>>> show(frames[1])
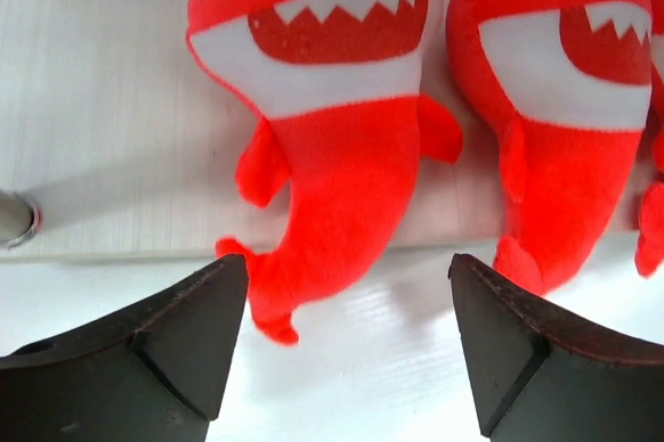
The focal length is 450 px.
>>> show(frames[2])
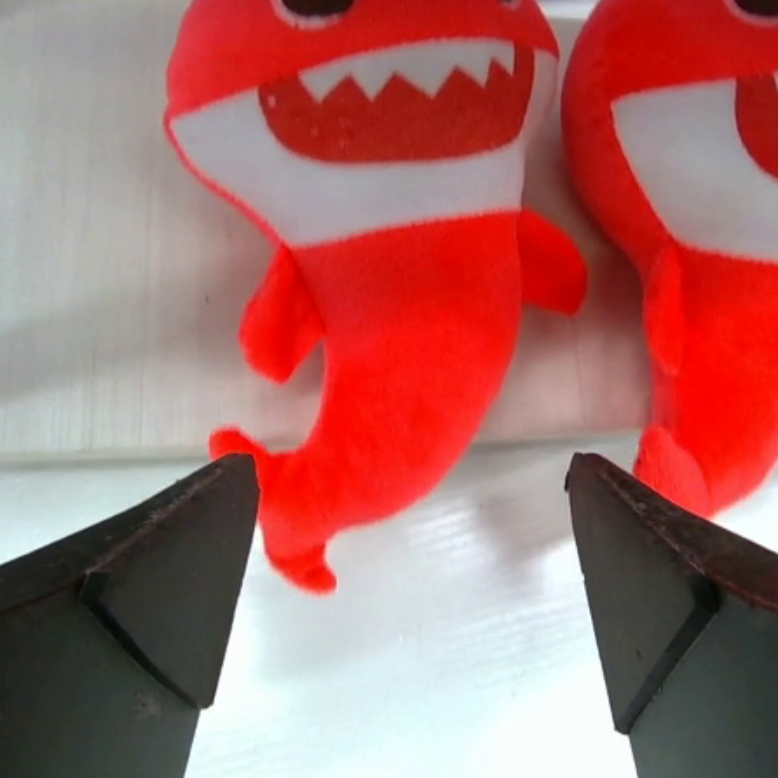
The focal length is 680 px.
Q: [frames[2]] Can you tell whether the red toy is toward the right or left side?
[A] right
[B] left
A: [A]
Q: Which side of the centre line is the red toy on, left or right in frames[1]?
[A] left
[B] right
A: [B]
